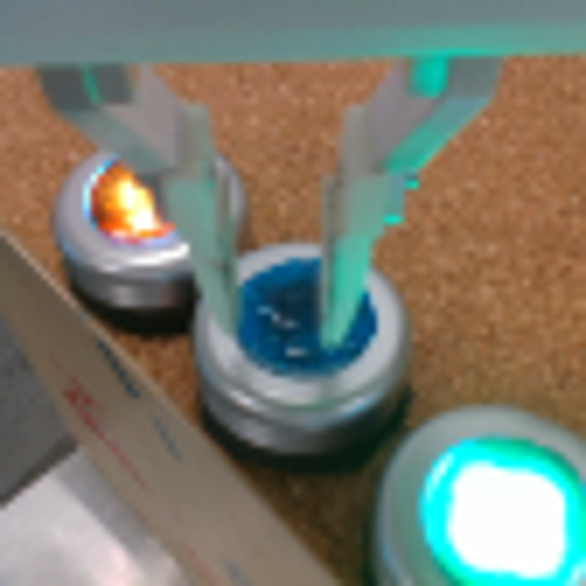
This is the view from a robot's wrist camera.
Prompt: Please report the distance between the lens and the point at column 519, row 261. (Unit: inches) Return JSON.
Response: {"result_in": 11.1}

Prompt: Calculate the distance from the point at column 101, row 554 to the point at column 240, row 122. (Unit: inches) Return JSON.
Response: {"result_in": 19.3}

Prompt: The point at column 240, row 122 closer than 6 in to the lens? Return JSON.
Response: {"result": false}

Prompt: what is distance of the point at column 463, row 387 to the camera
(Unit: inches) Return JSON.
Response: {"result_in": 9.9}

Prompt: From where this photo was taken, how far away is the point at column 498, row 491 (inches)? Return JSON.
Response: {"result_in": 7.4}

